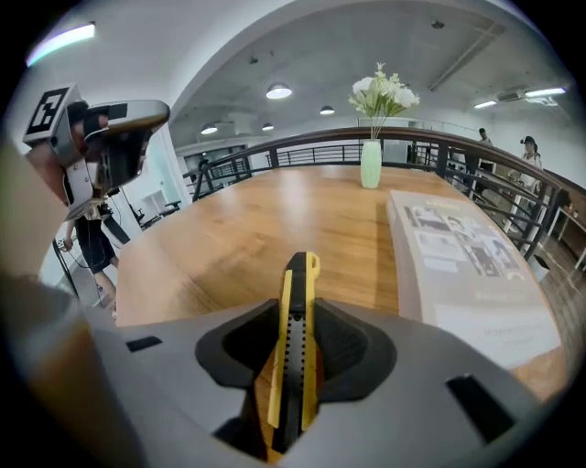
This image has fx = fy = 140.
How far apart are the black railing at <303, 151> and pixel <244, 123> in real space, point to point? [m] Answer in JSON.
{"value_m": 3.56}
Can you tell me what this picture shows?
A wide-angle view from a gripper over a wooden table, with a yellow and black tool between its jaws, a vase of white flowers and a thick book on the table, and people in the room beyond.
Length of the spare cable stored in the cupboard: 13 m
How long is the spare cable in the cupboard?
13 m long
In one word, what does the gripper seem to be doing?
Grasping
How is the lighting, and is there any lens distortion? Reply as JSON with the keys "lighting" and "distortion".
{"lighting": "bright indoor lighting", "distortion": "strong fisheye"}
